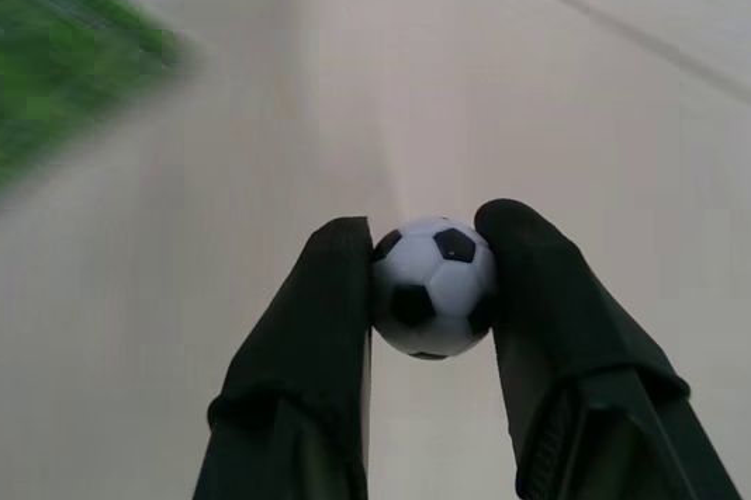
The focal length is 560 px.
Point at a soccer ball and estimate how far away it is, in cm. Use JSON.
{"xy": [433, 287], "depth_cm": 7.9}
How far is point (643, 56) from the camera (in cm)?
25.5
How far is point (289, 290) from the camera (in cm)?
7.2
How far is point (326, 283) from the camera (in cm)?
7.2
